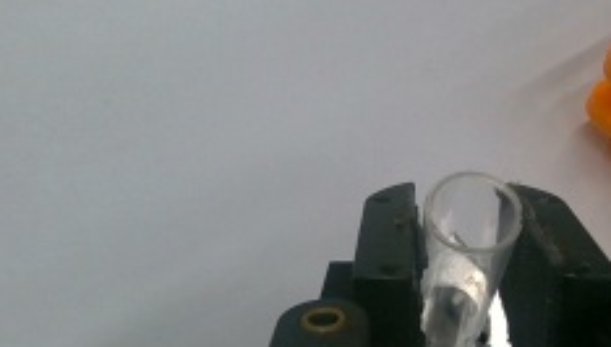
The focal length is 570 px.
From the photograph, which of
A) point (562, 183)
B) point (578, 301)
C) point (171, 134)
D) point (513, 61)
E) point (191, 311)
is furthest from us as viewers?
point (513, 61)

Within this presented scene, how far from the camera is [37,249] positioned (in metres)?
0.217

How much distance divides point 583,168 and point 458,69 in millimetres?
77

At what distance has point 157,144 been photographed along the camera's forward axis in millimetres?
246

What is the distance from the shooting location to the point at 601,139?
236mm

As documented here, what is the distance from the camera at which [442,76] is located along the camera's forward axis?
0.265 metres

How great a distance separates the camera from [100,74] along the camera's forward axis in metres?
0.273

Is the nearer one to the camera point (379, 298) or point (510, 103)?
point (379, 298)

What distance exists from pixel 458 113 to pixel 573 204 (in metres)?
0.065

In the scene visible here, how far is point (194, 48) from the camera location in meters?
0.282

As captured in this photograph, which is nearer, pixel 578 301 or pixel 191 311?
pixel 578 301

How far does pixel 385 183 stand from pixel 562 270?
155mm

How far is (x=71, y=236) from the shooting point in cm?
22.0

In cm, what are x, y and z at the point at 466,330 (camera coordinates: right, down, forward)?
(2.6, 2.6, 8.8)

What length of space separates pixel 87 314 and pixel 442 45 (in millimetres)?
194

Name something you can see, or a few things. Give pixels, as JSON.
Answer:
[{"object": "clear test tube", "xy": [471, 225]}]

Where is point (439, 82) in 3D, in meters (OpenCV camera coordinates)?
(0.063, -0.043, 0.262)

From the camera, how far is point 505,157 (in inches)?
9.16
